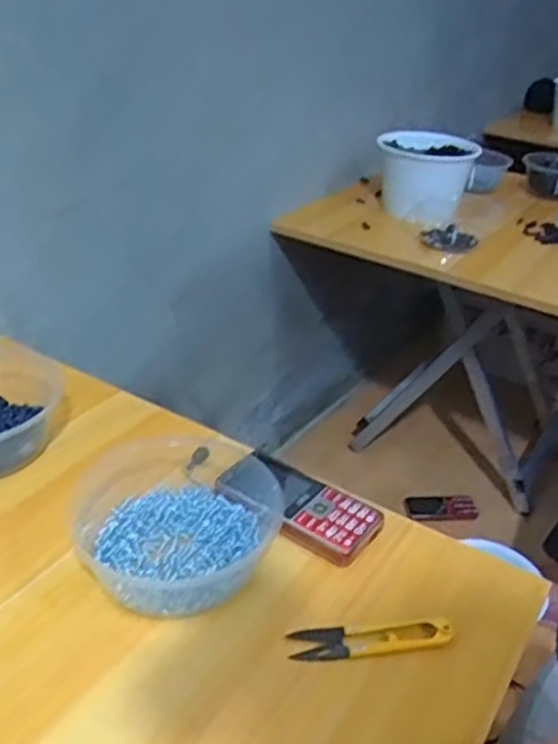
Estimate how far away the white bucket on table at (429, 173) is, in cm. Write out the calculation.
Endpoints: (378, 147), (481, 148)
True span ≈ 17.8 cm
Span in pixels = √((481 - 378)² + (148 - 147)²) = 103 px
Focal length ≈ 720 px
Distance = focal length · true span / span in pixels = 720 · 17.8 / 103 = 124.4 cm
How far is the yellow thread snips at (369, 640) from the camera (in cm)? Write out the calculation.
Endpoints: (291, 653), (452, 638)
True span ≈ 10.5 cm
Span in pixels = √((452 - 291)² + (653 - 638)²) = 162 px
Distance = focal length · true span / span in pixels = 720 · 10.5 / 162 = 46.7 cm
